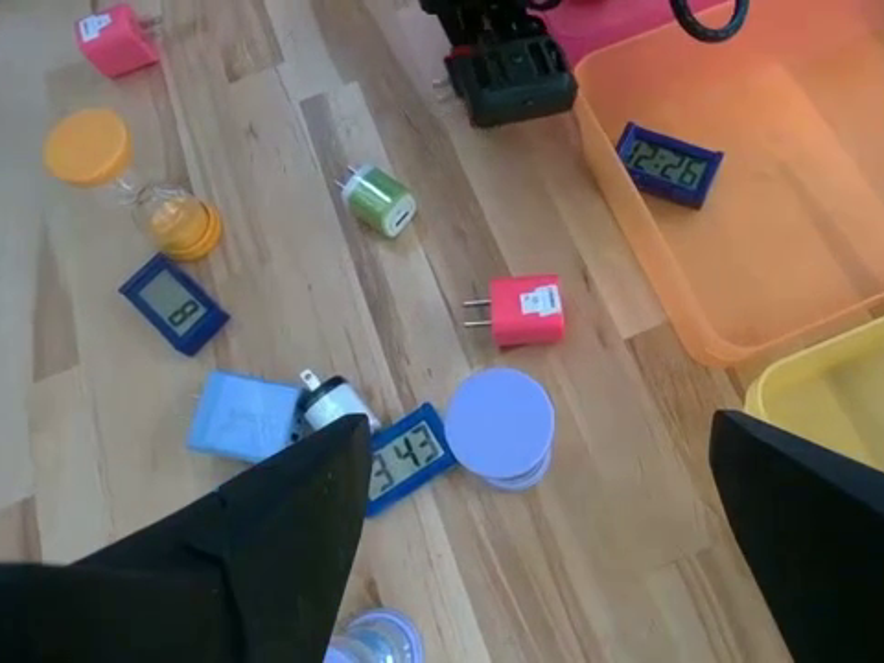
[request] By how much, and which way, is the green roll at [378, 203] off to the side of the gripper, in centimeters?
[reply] Left by 8.1cm.
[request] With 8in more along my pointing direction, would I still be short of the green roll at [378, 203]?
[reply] Yes.
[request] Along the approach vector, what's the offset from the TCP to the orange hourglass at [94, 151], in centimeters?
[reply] 21.6cm.
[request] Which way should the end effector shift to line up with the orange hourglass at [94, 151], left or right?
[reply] Left.
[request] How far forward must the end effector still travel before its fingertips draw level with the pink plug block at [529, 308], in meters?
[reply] 0.208m.
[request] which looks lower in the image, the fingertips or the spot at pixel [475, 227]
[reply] The fingertips.
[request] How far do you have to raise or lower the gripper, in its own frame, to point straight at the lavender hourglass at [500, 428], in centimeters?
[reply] Down by 6.3cm.
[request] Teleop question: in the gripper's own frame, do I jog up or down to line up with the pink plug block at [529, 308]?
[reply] Down.
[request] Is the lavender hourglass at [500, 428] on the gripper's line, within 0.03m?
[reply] No.
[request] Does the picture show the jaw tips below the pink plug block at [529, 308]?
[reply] Yes.
